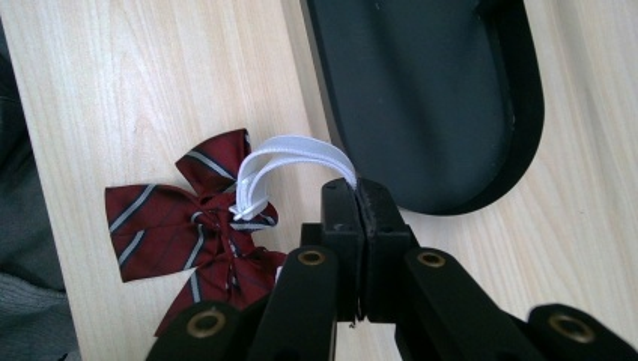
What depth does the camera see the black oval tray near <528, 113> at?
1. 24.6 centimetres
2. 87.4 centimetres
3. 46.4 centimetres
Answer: 1. 24.6 centimetres
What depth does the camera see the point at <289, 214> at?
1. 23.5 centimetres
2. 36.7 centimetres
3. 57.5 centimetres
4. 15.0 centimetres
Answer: 1. 23.5 centimetres
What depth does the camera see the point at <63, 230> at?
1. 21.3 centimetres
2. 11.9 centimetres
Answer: 1. 21.3 centimetres
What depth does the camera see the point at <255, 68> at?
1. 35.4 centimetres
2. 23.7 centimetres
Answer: 2. 23.7 centimetres
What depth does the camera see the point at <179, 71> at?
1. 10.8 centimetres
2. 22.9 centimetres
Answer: 2. 22.9 centimetres
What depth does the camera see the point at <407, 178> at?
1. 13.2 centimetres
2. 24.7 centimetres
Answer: 2. 24.7 centimetres
